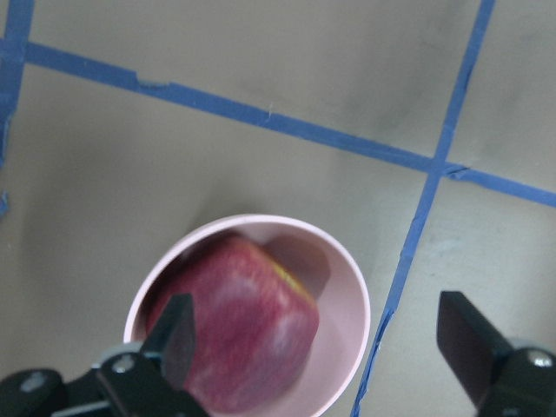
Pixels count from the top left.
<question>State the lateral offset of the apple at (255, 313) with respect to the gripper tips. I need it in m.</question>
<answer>left by 0.027</answer>
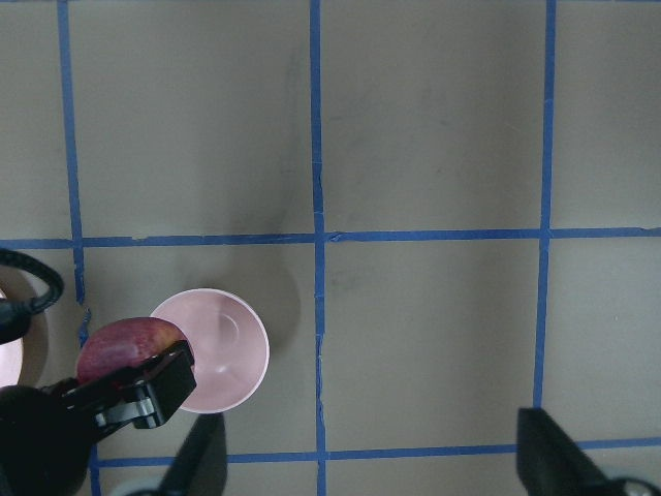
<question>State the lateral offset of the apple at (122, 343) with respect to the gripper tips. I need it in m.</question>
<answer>left by 0.148</answer>
